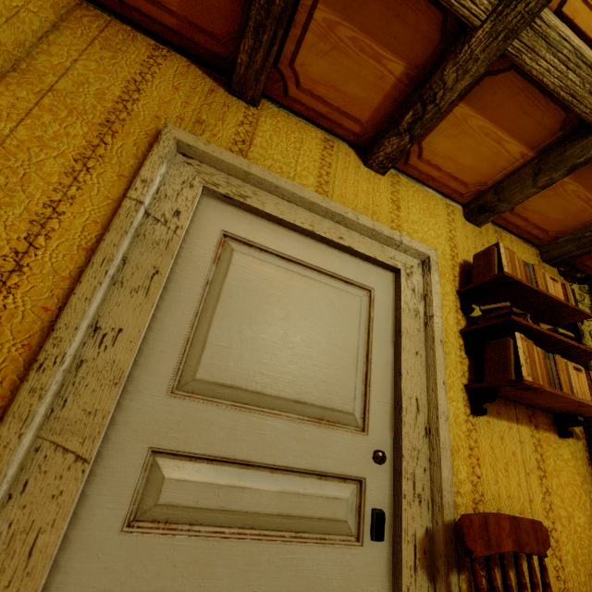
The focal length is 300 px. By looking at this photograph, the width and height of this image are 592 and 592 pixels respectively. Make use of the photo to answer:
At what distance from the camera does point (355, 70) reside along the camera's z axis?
4.84 feet

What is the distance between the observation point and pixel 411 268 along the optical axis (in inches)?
65.1

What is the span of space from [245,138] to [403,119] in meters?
0.82

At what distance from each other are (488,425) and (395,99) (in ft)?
5.73

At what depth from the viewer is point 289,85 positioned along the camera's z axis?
1.58 m

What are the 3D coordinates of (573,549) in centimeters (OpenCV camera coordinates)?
(134, 122, 143)

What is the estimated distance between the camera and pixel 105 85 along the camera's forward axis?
1.26m

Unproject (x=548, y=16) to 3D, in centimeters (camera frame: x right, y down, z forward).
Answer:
(96, -106, 112)

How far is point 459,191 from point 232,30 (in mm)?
1632

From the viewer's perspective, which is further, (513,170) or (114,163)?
(513,170)

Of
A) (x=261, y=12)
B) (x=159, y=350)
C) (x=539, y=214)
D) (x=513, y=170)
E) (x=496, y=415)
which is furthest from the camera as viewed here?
(x=539, y=214)

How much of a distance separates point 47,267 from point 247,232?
2.39ft

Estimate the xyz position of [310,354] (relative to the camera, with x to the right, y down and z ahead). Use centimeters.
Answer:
(6, 25, 127)

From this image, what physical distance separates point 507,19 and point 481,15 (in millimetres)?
98

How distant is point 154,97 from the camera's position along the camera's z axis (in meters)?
1.34

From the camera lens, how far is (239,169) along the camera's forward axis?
1342 millimetres

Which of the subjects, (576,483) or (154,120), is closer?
(154,120)

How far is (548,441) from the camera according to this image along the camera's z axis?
1.62 m

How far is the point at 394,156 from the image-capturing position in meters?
1.72

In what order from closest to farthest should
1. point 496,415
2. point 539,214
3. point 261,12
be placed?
point 261,12
point 496,415
point 539,214

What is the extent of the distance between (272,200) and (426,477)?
139 cm

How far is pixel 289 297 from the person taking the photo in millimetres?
1327

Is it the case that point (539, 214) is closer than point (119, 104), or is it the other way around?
point (119, 104)
